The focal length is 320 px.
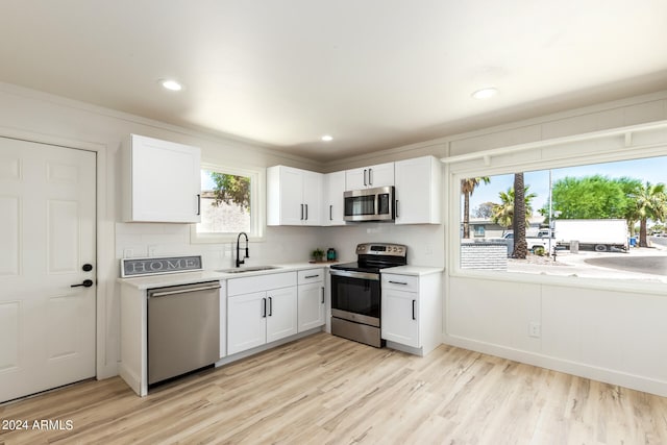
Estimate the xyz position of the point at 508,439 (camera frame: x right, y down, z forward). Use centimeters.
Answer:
(112, 139, 206)

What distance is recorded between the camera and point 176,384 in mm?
2801

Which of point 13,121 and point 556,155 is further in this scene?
point 556,155

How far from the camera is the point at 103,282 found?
2895 millimetres

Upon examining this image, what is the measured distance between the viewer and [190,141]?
3506mm

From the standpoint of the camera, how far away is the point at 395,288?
11.6ft

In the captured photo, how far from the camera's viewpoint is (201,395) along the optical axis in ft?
8.55

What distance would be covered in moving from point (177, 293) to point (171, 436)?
1080 millimetres

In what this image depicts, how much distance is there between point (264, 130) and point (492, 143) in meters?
2.50

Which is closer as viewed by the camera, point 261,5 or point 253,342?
point 261,5

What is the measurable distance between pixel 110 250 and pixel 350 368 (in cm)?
250

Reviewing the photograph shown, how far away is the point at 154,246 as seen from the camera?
127 inches

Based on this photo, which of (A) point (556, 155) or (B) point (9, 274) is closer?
(B) point (9, 274)

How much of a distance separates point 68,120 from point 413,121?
3120mm

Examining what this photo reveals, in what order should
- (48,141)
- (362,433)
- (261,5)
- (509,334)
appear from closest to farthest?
(261,5) → (362,433) → (48,141) → (509,334)

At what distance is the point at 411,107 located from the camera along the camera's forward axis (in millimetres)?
2910

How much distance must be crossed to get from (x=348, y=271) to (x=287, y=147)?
1805 mm

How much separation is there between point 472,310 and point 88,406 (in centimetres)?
363

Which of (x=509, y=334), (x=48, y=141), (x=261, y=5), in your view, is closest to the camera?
(x=261, y=5)

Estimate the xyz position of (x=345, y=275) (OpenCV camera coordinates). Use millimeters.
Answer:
(148, 654, 3951)

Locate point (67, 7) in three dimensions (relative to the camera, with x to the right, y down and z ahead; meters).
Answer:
(-1.33, -1.07, 1.61)

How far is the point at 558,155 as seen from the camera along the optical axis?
3.06m

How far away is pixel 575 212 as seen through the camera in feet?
10.1
